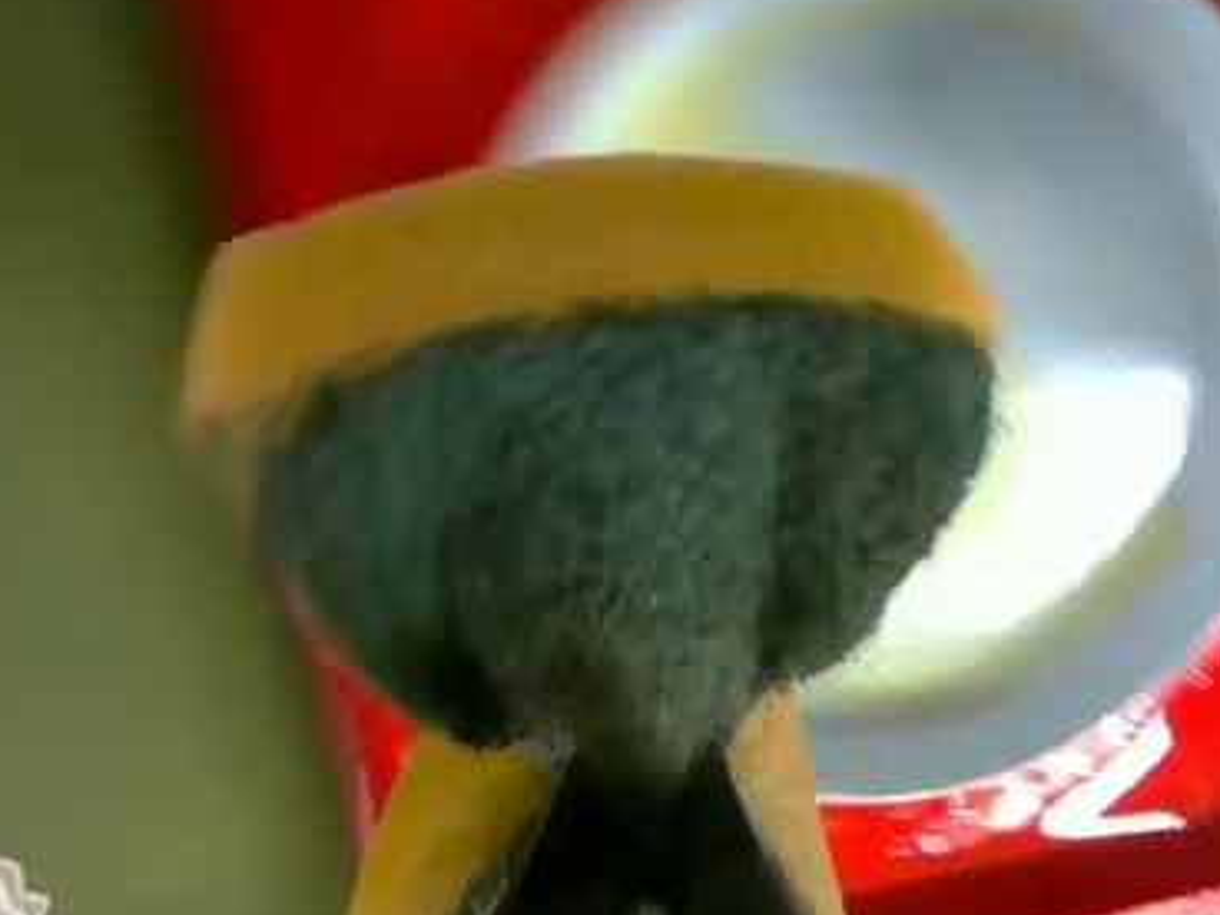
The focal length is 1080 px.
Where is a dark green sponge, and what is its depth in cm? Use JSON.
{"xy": [608, 502], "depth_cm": 7.7}
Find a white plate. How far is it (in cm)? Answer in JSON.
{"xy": [933, 34], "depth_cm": 22.2}
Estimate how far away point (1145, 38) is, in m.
0.23
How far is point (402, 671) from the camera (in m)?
0.08
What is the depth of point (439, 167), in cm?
21.3
